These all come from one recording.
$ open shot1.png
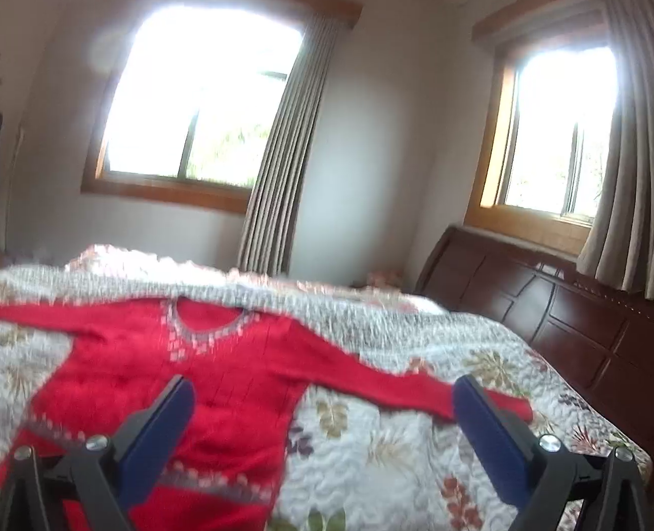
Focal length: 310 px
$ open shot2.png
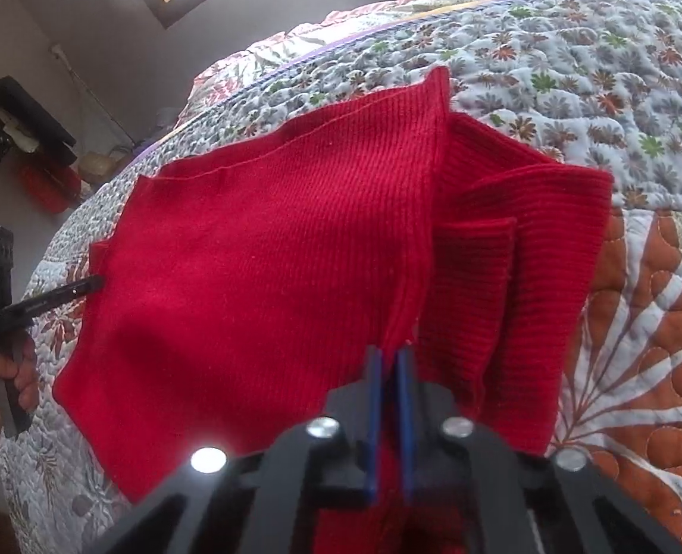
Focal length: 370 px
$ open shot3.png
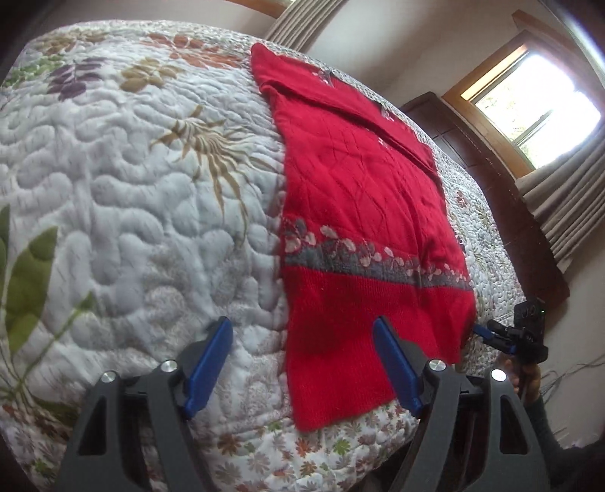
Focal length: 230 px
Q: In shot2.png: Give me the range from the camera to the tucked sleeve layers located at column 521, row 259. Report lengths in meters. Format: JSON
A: {"answer_m": 0.10}
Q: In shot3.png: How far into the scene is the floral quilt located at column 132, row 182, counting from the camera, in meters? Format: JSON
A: {"answer_m": 0.08}
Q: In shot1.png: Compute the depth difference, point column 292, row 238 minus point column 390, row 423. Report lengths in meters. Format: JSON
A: {"answer_m": 1.59}
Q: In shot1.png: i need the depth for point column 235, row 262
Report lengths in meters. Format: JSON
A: {"answer_m": 2.01}
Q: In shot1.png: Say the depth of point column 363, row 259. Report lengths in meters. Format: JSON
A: {"answer_m": 2.16}
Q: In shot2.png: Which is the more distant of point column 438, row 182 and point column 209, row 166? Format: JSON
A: {"answer": "point column 209, row 166"}
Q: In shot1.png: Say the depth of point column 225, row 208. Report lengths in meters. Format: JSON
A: {"answer_m": 1.97}
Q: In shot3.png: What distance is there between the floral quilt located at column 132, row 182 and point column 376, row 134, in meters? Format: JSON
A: {"answer_m": 0.36}
